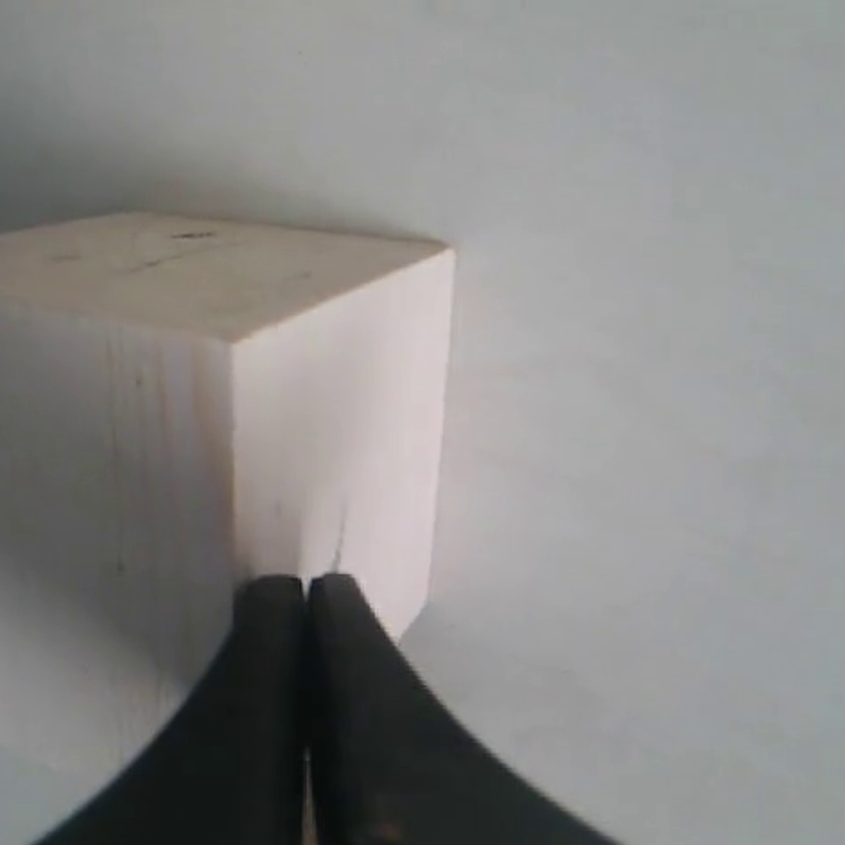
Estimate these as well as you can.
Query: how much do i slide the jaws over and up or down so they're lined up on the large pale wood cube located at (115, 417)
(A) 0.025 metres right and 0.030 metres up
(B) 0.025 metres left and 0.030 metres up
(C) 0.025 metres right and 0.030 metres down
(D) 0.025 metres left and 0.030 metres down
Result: B
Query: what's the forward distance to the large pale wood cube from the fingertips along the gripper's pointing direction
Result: 0.009 metres
